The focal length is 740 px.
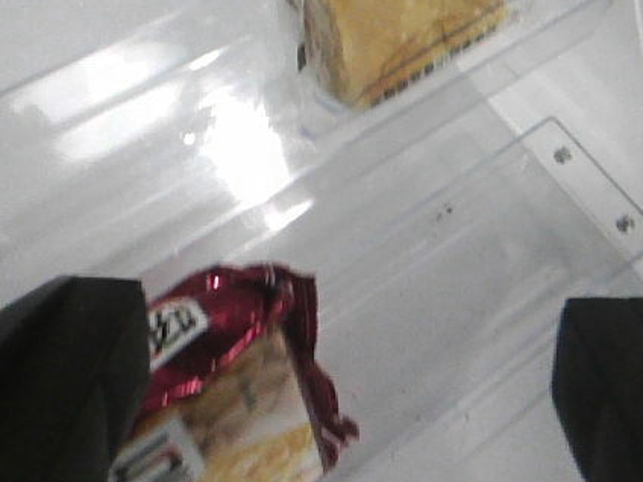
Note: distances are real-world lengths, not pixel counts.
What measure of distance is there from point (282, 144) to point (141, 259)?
0.090 m

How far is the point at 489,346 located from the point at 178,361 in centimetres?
18.0

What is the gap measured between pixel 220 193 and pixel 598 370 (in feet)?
0.960

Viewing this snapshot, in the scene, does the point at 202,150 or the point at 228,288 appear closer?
the point at 228,288

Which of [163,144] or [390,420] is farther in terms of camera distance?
[163,144]

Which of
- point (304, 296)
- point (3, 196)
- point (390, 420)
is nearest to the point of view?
point (304, 296)

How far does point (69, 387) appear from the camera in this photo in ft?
0.293

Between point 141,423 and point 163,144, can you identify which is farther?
point 163,144

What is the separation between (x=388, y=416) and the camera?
0.335 metres

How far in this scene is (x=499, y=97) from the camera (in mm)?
404

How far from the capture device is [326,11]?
0.739ft

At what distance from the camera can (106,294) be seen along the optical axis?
0.108 meters

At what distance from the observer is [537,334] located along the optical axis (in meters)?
0.353

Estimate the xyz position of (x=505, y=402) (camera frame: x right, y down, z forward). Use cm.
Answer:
(8.3, 7.2, 34.0)

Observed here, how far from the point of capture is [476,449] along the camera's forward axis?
332mm

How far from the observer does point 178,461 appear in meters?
0.225

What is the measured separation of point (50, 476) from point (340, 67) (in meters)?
0.184

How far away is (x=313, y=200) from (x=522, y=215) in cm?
10.7

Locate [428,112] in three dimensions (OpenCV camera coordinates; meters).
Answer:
(0.058, -0.070, 0.399)

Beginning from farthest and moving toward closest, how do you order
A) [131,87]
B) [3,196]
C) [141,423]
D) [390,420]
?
[131,87], [3,196], [390,420], [141,423]

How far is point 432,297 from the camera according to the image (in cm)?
35.7

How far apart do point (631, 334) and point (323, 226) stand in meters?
0.273

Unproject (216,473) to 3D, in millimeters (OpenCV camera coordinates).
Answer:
(-32, 72, 244)
